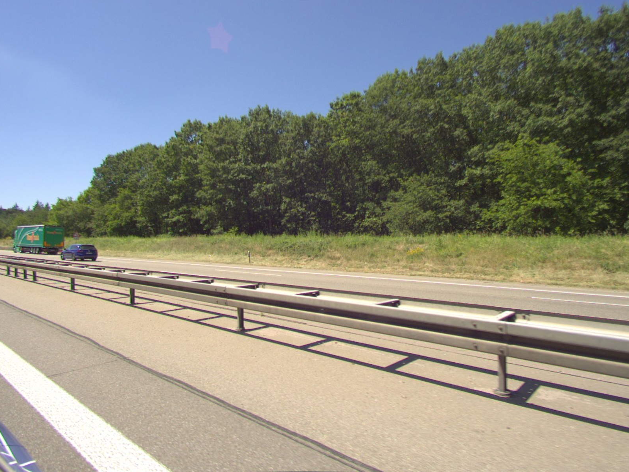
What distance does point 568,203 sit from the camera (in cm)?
2773

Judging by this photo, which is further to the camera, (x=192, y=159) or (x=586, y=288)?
(x=192, y=159)

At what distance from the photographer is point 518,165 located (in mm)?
30879

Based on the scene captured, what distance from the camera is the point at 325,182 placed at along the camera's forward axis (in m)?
53.3

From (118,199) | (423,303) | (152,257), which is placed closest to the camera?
(423,303)

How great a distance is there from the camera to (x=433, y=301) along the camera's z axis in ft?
37.5

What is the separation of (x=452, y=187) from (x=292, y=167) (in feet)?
87.7

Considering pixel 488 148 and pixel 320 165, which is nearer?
pixel 488 148

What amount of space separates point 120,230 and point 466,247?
69.9 metres

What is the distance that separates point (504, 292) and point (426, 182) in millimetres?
23091

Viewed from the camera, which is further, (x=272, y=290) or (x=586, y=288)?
(x=586, y=288)

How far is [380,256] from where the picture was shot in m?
29.4

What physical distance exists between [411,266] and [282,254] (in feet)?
42.0

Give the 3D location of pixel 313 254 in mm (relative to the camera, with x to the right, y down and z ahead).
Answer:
(-55, 1479, 32603)

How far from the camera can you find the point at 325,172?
175 feet

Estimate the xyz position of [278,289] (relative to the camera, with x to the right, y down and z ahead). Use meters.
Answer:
(-1.29, 1.86, 14.00)

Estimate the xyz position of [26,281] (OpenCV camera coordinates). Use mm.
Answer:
(-10839, 1664, 14554)

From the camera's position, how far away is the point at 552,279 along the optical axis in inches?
808

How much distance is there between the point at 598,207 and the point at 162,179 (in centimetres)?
6461

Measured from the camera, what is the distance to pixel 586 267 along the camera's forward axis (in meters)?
20.5

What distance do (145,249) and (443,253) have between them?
40859 millimetres

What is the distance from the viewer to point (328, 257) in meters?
31.6

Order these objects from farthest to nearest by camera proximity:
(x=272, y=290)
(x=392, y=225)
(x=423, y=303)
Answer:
1. (x=392, y=225)
2. (x=272, y=290)
3. (x=423, y=303)
